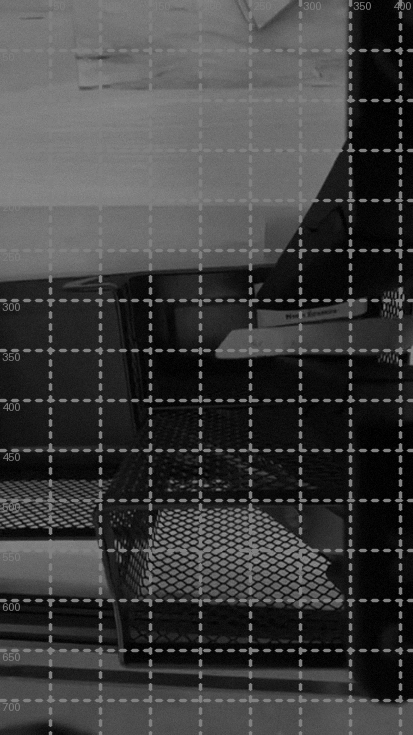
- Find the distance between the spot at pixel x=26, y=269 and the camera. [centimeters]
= 17.2
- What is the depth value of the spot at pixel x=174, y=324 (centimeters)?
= 17.4
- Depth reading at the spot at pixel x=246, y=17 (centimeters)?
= 13.9
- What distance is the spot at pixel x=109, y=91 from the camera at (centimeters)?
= 14.8
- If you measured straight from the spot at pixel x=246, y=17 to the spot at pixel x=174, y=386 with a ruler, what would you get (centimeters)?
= 14.7
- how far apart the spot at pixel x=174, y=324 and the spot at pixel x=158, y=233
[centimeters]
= 4.1
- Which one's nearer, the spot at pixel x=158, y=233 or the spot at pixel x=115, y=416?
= spot at pixel x=158, y=233
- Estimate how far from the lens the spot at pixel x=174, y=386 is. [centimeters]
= 17.2
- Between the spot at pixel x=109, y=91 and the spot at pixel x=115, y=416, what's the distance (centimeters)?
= 14.4
